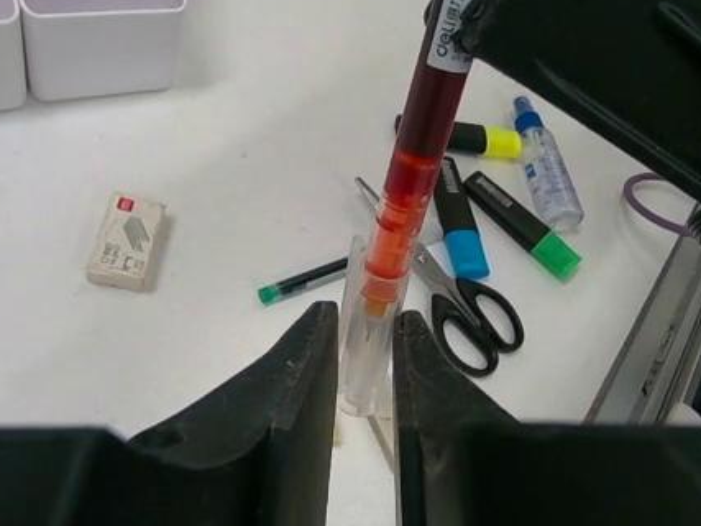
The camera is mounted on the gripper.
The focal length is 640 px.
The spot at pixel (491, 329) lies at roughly 16.3 in from the camera.
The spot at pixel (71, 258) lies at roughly 14.4 in from the camera.
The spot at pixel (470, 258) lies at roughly 17.1 in from the camera.
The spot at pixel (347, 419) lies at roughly 14.3 in from the camera.
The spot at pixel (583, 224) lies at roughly 20.0 in from the camera.
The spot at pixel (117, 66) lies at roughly 16.2 in from the camera.
